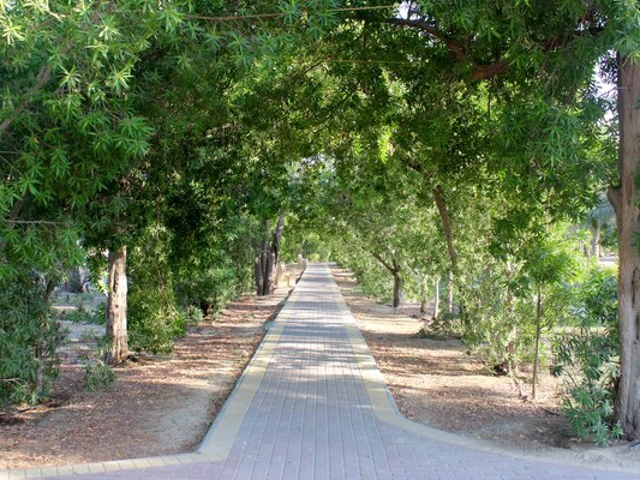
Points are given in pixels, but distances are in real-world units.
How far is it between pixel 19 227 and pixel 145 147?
5.26 ft

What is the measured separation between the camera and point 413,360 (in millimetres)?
12893

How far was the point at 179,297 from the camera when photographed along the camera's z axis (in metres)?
18.6

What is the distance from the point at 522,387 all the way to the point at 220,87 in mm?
6328

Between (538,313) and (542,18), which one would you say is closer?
(542,18)

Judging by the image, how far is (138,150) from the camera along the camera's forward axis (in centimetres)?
544

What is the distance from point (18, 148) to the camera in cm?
590

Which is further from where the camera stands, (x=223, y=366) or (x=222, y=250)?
(x=222, y=250)

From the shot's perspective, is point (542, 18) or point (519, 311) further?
point (519, 311)

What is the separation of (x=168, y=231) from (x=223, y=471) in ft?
21.7

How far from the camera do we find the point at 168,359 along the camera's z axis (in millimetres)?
12893

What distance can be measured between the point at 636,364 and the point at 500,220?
2.09 m

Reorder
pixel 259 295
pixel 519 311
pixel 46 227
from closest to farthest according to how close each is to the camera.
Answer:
pixel 46 227
pixel 519 311
pixel 259 295

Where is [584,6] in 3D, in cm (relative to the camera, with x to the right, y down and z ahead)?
(246, -217, 619)

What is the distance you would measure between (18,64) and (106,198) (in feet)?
10.5

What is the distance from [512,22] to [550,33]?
688mm

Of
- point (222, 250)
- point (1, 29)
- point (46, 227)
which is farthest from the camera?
point (222, 250)

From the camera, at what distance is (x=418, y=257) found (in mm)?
18923

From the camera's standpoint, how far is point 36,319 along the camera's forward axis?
25.1 feet

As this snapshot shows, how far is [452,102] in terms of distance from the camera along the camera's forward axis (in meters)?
8.99

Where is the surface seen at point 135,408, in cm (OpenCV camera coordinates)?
(-240, 219, 862)

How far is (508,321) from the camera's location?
1061 centimetres

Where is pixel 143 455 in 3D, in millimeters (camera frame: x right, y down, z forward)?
(-1684, 2056, 6333)
